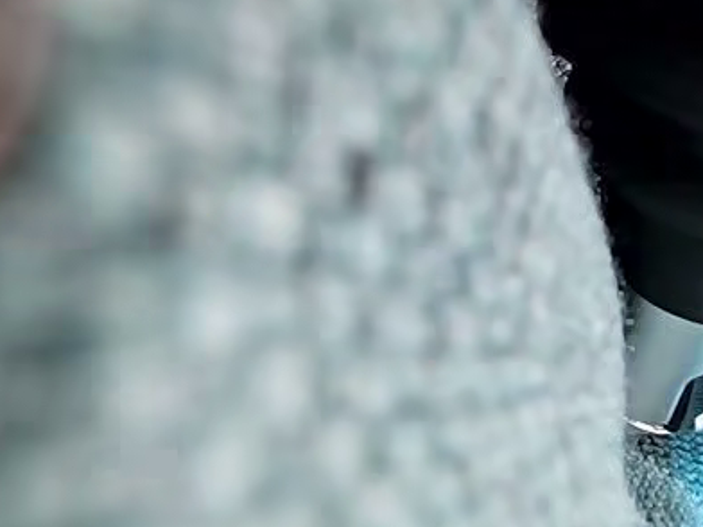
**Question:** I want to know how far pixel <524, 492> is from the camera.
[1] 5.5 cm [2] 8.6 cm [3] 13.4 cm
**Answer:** 1

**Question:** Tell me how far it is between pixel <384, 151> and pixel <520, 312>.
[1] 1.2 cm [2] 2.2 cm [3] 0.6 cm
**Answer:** 2

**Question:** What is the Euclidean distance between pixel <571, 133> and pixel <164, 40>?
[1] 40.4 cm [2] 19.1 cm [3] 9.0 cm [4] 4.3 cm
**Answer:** 4

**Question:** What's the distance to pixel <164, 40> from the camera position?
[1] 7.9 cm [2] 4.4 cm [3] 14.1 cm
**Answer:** 2

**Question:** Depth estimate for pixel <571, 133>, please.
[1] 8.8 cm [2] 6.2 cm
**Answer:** 2

